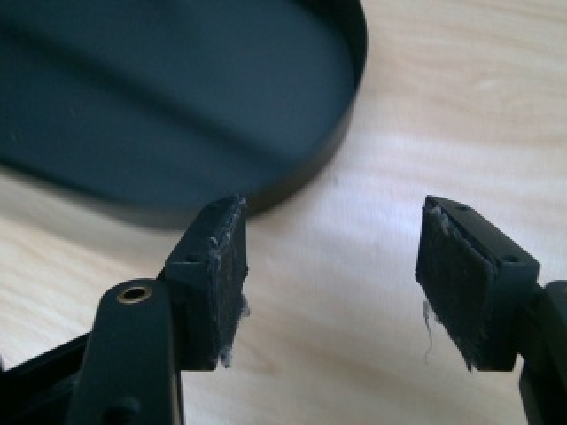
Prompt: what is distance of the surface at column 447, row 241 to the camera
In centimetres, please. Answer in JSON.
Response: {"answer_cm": 8.5}

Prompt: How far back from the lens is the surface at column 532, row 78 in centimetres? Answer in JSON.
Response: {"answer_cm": 18.2}

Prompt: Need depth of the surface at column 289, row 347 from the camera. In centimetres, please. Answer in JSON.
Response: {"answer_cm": 14.5}

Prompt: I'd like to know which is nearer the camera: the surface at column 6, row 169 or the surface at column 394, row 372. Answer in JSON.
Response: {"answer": "surface at column 394, row 372"}

